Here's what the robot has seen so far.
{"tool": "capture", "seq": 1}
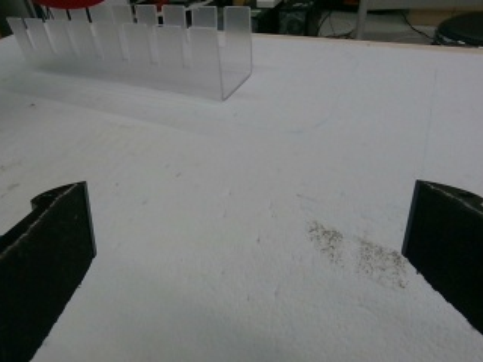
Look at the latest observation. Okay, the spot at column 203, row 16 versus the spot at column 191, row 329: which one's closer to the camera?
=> the spot at column 191, row 329
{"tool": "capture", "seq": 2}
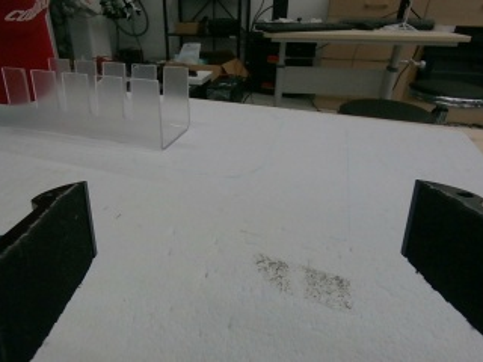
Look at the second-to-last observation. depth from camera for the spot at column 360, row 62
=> approximately 35.3 centimetres
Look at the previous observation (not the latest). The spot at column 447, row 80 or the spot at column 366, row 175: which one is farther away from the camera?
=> the spot at column 447, row 80
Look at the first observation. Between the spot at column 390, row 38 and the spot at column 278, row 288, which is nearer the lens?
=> the spot at column 278, row 288
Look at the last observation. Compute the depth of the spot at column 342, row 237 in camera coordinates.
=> approximately 21.1 centimetres
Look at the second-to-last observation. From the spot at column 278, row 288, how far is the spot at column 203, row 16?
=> approximately 28.2 centimetres
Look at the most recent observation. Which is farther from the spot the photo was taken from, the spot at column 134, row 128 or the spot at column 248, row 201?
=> the spot at column 134, row 128
